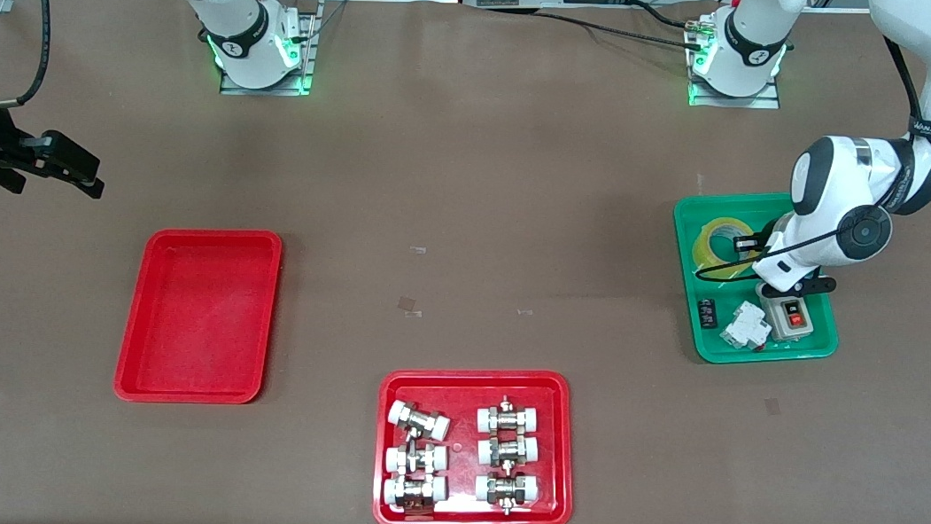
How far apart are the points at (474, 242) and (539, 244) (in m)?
0.13
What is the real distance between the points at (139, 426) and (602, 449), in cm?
82.9
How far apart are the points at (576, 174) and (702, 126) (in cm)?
29.7
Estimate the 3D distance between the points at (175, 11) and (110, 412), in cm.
91.3
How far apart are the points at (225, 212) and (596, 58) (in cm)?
86.3
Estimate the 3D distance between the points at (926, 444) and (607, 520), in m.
0.59
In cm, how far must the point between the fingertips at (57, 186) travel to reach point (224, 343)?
47.0
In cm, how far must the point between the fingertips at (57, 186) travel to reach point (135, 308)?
48.2
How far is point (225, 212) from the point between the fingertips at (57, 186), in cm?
50.9
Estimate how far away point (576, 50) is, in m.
1.29
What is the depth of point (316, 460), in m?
1.02
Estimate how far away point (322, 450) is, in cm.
102.4
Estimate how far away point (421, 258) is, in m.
1.14
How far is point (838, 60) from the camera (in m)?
1.29
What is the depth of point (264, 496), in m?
1.00
